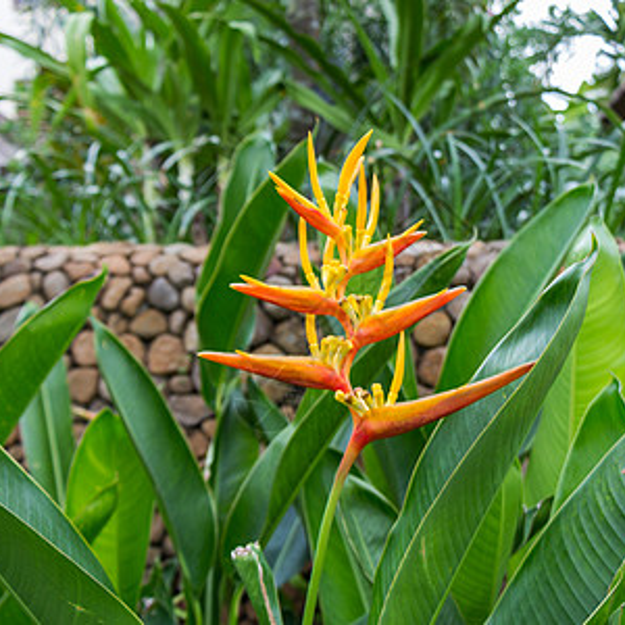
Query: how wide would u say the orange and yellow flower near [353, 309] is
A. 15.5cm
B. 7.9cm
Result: A
